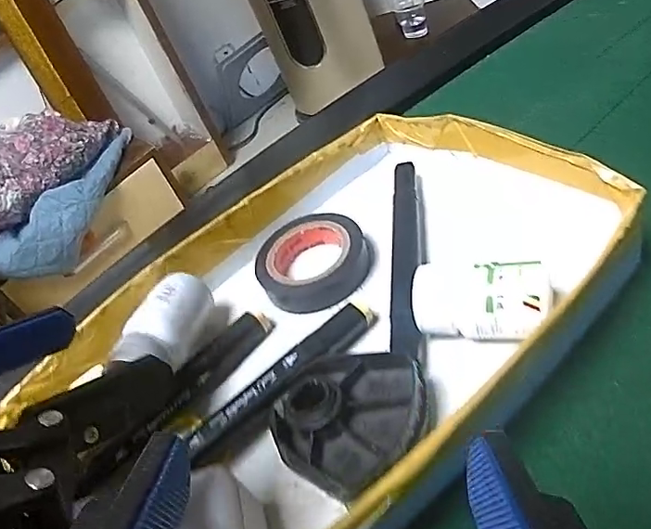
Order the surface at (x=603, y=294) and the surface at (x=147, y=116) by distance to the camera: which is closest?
The surface at (x=603, y=294)
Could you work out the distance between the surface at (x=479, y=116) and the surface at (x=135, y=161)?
50.6in
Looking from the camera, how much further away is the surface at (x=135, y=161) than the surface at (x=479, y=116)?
44.1in
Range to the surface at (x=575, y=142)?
11.5in
